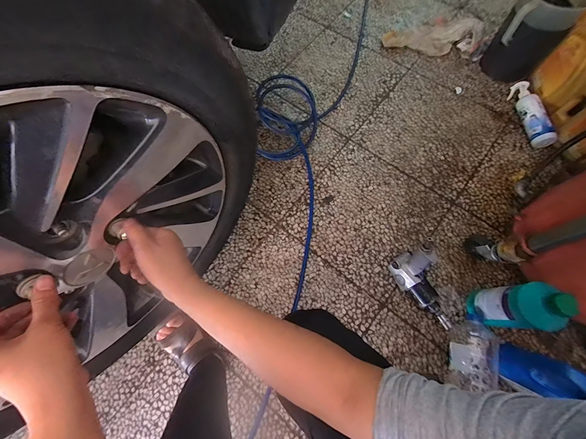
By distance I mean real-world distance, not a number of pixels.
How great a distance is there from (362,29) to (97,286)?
4.047 ft

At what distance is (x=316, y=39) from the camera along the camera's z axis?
3.522 feet

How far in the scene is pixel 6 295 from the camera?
301 mm

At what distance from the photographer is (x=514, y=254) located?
63.5 centimetres

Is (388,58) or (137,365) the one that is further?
(388,58)

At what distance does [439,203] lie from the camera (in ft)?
2.780

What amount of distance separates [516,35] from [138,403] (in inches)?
58.56

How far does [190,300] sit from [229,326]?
59mm

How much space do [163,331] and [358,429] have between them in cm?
47.9

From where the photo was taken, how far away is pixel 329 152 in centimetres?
92.0

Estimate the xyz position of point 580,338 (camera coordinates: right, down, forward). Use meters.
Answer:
(0.732, 0.304, 0.691)

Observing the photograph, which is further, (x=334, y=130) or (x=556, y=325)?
(x=334, y=130)

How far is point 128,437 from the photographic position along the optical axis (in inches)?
26.78

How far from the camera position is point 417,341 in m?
0.726

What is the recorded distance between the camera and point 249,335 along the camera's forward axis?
338mm

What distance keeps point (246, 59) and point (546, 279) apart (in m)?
1.166

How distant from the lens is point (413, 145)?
915 mm

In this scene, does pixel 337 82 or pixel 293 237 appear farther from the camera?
pixel 337 82

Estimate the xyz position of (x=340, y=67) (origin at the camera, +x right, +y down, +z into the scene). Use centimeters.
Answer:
(17.7, -57.1, 102.0)

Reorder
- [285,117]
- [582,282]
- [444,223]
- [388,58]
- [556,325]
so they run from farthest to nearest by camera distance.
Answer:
[388,58]
[285,117]
[444,223]
[582,282]
[556,325]

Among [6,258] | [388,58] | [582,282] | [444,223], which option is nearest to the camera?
[6,258]

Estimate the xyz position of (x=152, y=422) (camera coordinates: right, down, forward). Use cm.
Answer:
(-35.9, 51.8, 69.2)

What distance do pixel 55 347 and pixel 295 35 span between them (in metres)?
1.205
